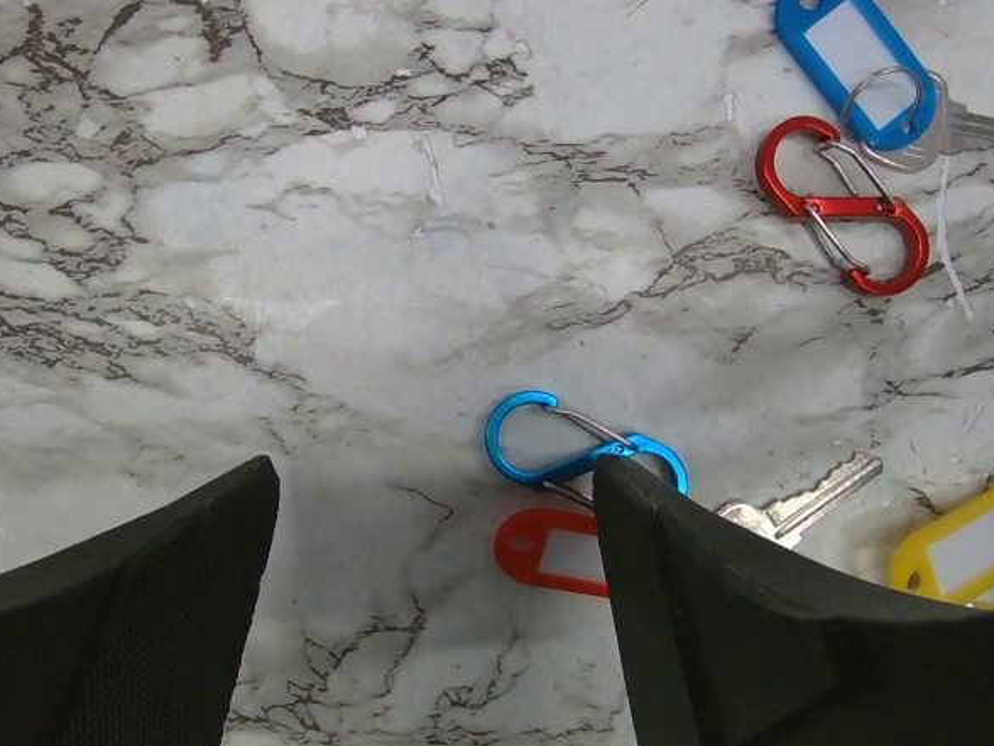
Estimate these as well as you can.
<question>If you cropped inward from the left edge of this photo, which would be cut off first, the red clip at pixel x=805, y=208 or the blue S-shaped clip at pixel x=553, y=476?</question>
<answer>the blue S-shaped clip</answer>
<question>A curtain drawn across the picture starting from the right side would cover which first, the blue S-shaped clip at pixel x=553, y=476 or the red clip at pixel x=805, y=208?</question>
<answer>the red clip</answer>
<question>If the gripper moved a little to the right in this view, would it get closer to the yellow tag at pixel x=952, y=560?</question>
<answer>yes</answer>
<question>Nudging the blue-tagged key at pixel x=839, y=36 so it sits further from the image's vertical centre line means moving it which way, right or left?</question>
<answer>right</answer>
